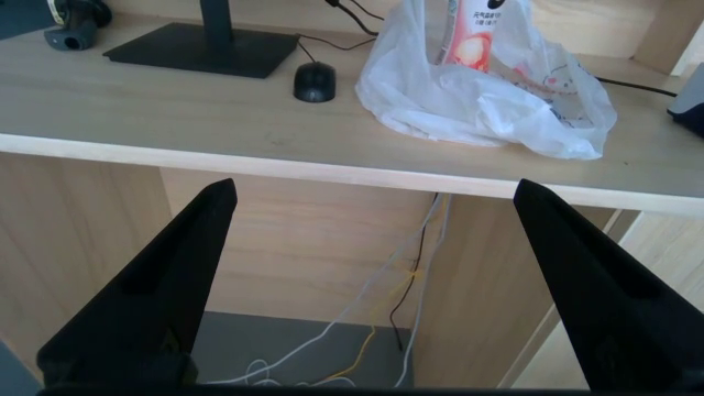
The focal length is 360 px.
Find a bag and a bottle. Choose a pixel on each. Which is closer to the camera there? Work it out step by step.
Bag: at (534, 103), depth ≈ 29.7 cm
Bottle: at (477, 17), depth ≈ 38.7 cm
Comparison: 29.7 < 38.7
Closer to the camera: bag
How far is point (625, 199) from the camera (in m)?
0.325
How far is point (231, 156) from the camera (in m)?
0.321
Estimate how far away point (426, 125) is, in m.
0.364
